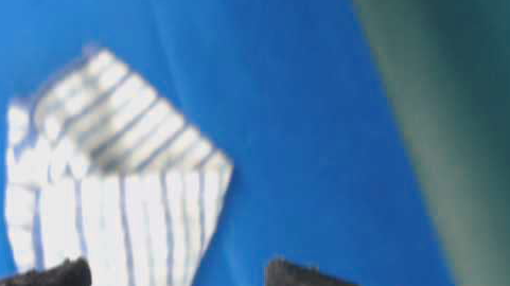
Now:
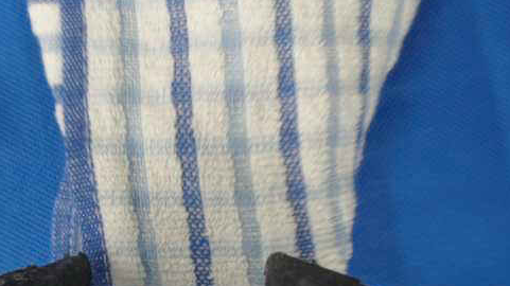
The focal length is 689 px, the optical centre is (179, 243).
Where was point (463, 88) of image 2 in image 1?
out of view
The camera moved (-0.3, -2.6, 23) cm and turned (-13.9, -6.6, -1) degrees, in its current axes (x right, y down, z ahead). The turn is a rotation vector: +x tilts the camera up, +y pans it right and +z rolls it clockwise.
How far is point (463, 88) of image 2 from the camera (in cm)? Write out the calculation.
In image 1: out of view, so can't triangulate
Estimated depth ≈ 20.8 cm
